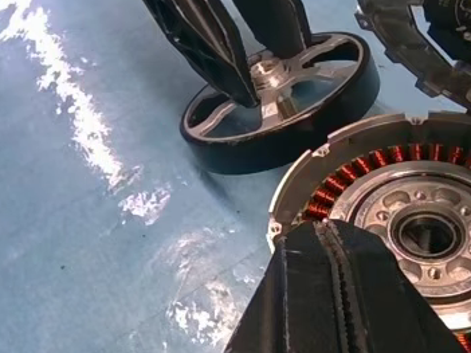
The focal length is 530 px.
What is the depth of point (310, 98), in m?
0.23
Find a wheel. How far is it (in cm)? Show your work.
Position in the image: (242, 137)
Edge pixels: (197, 157), (368, 48)
Size in pixels = sqrt((368 - 197)^2 + (157 - 48)^2) = 203 px
Physical size ≈ 8.2 cm
Distance from the camera = focal length * physical size / size in pixels = 530 * 8.2 / 203 = 21.4 cm
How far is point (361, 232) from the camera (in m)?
0.09
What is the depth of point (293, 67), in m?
0.23
